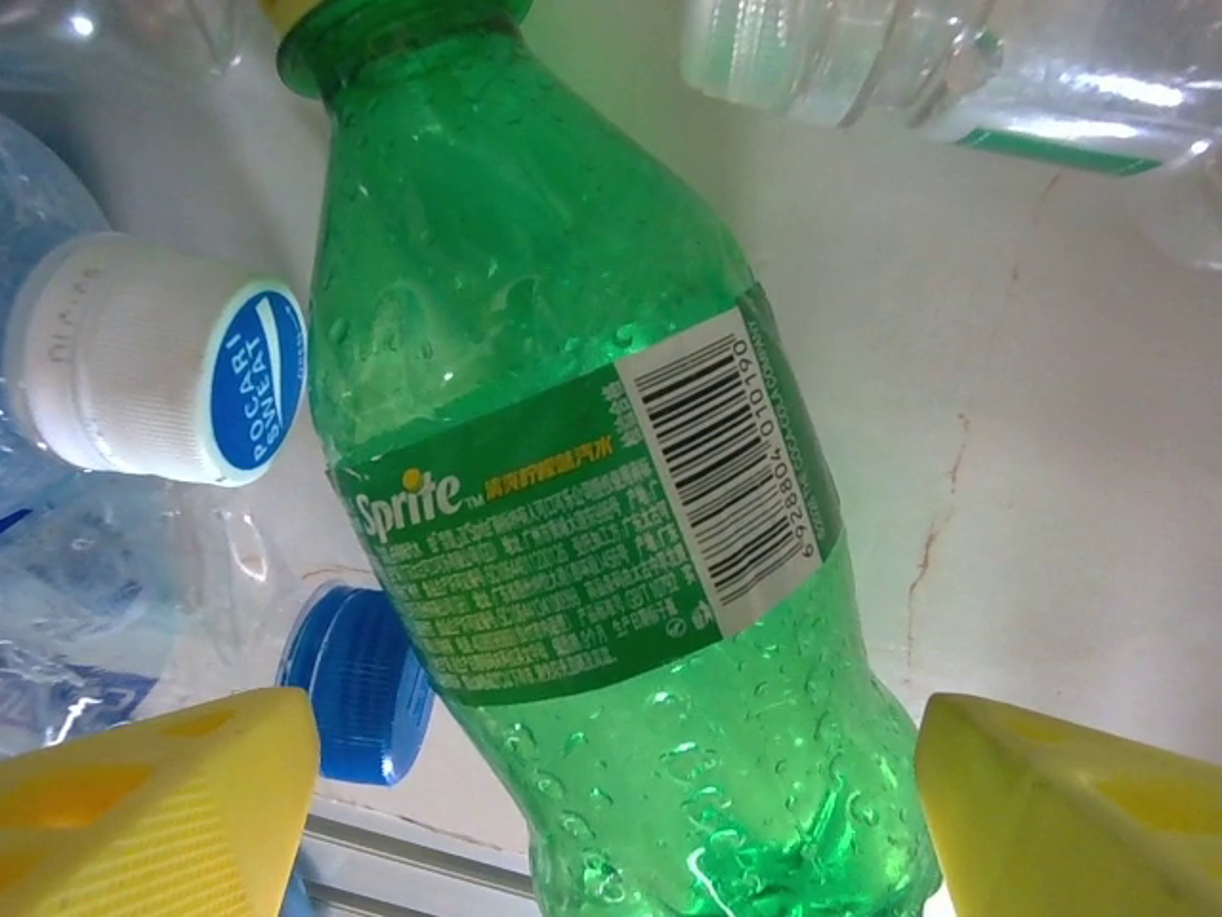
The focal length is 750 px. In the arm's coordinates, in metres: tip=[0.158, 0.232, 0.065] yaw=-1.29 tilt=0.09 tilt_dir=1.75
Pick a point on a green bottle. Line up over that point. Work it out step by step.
Green bottle: at (579, 476)
Going straight down, the gripper lands at: (618, 726)
Error right in the image: about -0.004 m
Error up in the image: about 0.037 m
Image right, in the arm's axes = (cos(yaw), sin(yaw)) = (cos(-1.29), sin(-1.29)) = (0.277, -0.961)
Image up, in the arm's axes = (-sin(yaw), cos(yaw)) = (0.961, 0.277)
Move = error right * image right + error up * image up = -0.004 * (0.277, -0.961) + 0.037 * (0.961, 0.277) = (0.034, 0.014) m
Target = tip + move = (0.158, 0.232) + (0.034, 0.014) = (0.192, 0.246) m
Distance to move = sqrt(0.034^2 + 0.014^2) = 0.037 m
Lined up before moving (within 0.02 m)? 0.037 >= 0.02, so no
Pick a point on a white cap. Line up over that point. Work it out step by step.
White cap: at (155, 362)
Going straight down, the gripper lands at: (618, 726)
Error right in the image: about -0.056 m
Error up in the image: about 0.042 m
Image right, in the arm's axes = (cos(yaw), sin(yaw)) = (cos(-1.29), sin(-1.29)) = (0.277, -0.961)
Image up, in the arm's axes = (-sin(yaw), cos(yaw)) = (0.961, 0.277)
Move = error right * image right + error up * image up = -0.056 * (0.277, -0.961) + 0.042 * (0.961, 0.277) = (0.025, 0.065) m
Target = tip + move = (0.158, 0.232) + (0.025, 0.065) = (0.183, 0.297) m
Distance to move = sqrt(0.025^2 + 0.065^2) = 0.070 m
Lined up before moving (within 0.02 m)? 0.070 >= 0.02, so no
